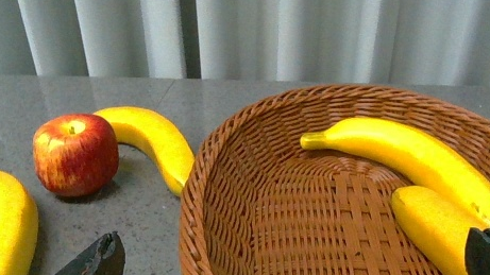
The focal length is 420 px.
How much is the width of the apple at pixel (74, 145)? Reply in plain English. It's about 70 mm across.
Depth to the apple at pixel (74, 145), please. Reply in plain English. I'd estimate 352 mm.
